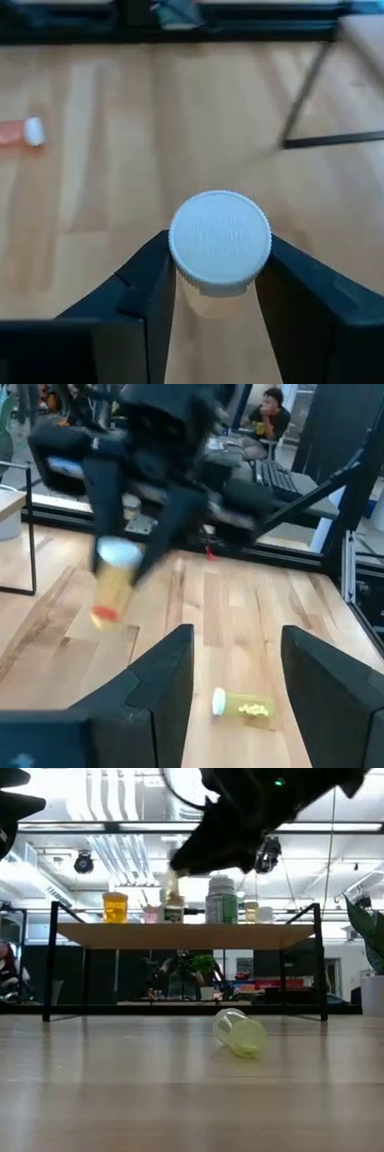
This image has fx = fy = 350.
When the bottle at <111, 584> and pixel <10, 421> are compared by camera distance, the farther is pixel <10, 421>.
When pixel <346, 611> and pixel <252, 655> are compared by camera distance, the farther is pixel <346, 611>.
When pixel <190, 527> and pixel <358, 634> are compared by camera distance, the farther is pixel <358, 634>.
